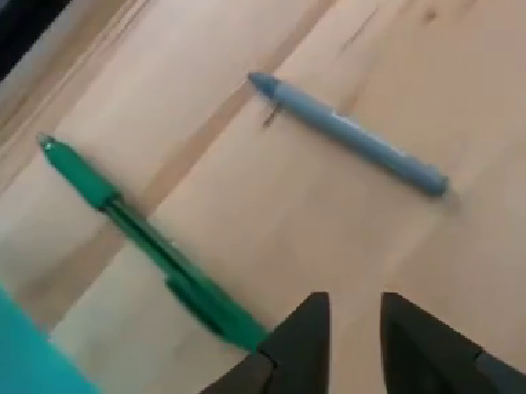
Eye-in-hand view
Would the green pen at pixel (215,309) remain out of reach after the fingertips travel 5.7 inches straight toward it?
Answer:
No.
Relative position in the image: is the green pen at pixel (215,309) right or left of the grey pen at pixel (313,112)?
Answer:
Left.
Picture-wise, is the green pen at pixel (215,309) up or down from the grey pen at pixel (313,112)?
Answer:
Down.
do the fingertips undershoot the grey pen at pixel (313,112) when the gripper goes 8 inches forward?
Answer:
No.
